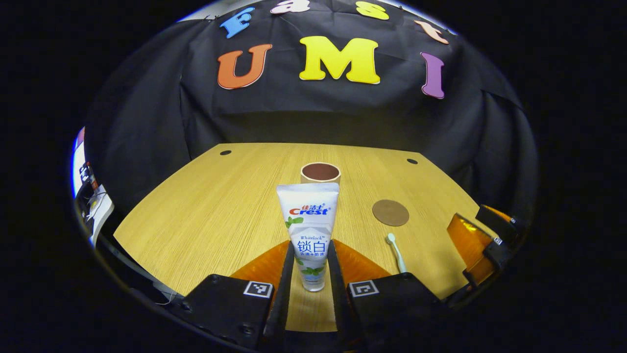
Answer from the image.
Prompt: which is deeper the spot at (x=389, y=214) or the spot at (x=203, y=180)
Response: the spot at (x=203, y=180)

Prompt: which is deeper the spot at (x=340, y=111) or the spot at (x=237, y=285)
Response: the spot at (x=340, y=111)

Prompt: which is deeper the spot at (x=222, y=140) or the spot at (x=281, y=98)
Response: the spot at (x=222, y=140)

Prompt: How far apart are the spot at (x=237, y=285) and the spot at (x=389, y=214) in real space, point to point? Round it.
Response: 14 inches

Prompt: Is distance camera to the spot at (x=407, y=146) smaller than 13 inches?
Response: no

